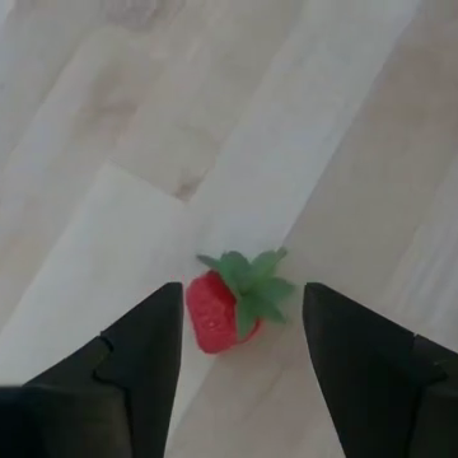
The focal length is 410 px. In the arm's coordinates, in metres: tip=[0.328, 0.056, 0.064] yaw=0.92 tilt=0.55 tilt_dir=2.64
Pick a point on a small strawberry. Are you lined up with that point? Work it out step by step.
Small strawberry: at (234, 297)
Spot straight below the gripper: (247, 307)
Gap right in the image ≈ -0.004 m
Gap up in the image ≈ 0.003 m
Image right, in the arm's axes = (cos(yaw), sin(yaw)) = (cos(0.92), sin(0.92)) = (0.606, 0.796)
Image up, in the arm's axes = (-sin(yaw), cos(yaw)) = (-0.796, 0.606)
Move = gap right × image right + gap up × image up = -0.004 × (0.606, 0.796) + 0.003 × (-0.796, 0.606) = (-0.005, -0.001) m
Goal = tip + move = (0.328, 0.056) + (-0.005, -0.001) = (0.323, 0.055) m
Length of the move = √((-0.005)² + (-0.001)²) = 0.005 m
Lined up (within 0.02 m)? 0.005 < 0.02, so yes
